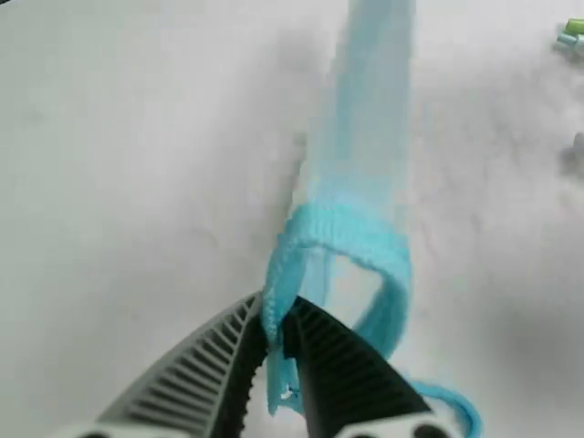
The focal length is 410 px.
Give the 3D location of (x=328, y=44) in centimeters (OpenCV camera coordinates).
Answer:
(3.0, -14.4, 33.9)

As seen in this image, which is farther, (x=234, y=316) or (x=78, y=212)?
(x=78, y=212)

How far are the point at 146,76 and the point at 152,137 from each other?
0.063 metres

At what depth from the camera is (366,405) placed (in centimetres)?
8.6

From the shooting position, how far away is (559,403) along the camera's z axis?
0.242m

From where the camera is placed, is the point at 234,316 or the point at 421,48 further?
the point at 421,48

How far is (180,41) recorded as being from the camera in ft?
1.249

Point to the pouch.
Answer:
[375,136]

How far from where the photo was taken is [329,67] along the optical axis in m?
0.333

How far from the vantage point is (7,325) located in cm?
35.6

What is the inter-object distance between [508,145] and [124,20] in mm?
365

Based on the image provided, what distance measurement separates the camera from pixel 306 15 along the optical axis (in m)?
0.352

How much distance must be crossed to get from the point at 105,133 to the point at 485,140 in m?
0.319

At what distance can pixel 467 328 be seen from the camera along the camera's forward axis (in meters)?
0.263

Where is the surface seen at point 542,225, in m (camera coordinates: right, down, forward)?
(0.160, 0.004, 0.265)

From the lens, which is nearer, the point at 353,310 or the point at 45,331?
the point at 353,310

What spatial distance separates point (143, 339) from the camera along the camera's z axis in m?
0.320

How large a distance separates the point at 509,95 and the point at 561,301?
0.468 feet
